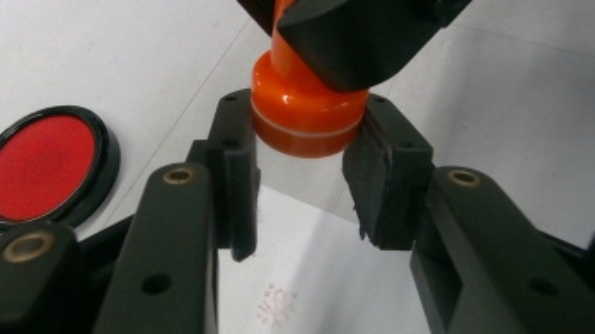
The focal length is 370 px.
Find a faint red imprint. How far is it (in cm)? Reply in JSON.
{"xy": [277, 309], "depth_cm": 13.8}
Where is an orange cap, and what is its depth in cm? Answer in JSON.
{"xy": [307, 116], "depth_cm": 8.3}
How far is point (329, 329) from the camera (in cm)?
13.2
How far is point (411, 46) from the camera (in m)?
0.068
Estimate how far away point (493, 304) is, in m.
0.054
